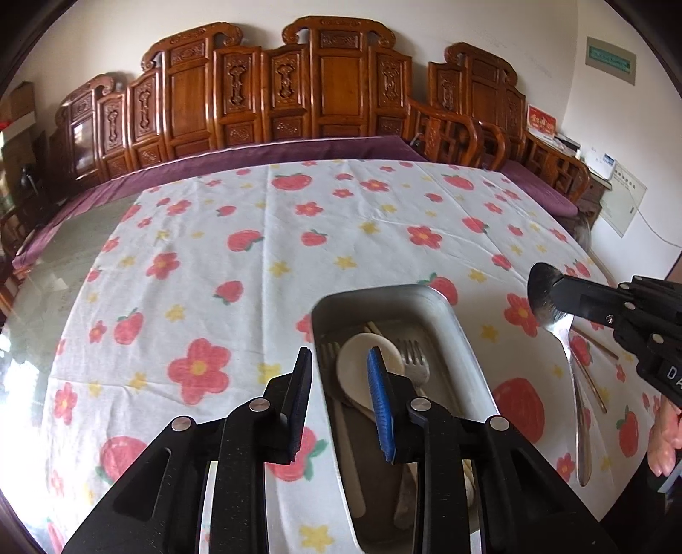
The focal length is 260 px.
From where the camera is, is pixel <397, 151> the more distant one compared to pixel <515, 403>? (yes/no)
yes
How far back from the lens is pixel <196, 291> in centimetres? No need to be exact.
about 28 centimetres
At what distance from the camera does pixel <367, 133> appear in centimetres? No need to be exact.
about 107 centimetres
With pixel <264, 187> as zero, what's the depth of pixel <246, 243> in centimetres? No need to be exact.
about -12 centimetres
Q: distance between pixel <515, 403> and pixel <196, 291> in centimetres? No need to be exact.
about 38 centimetres
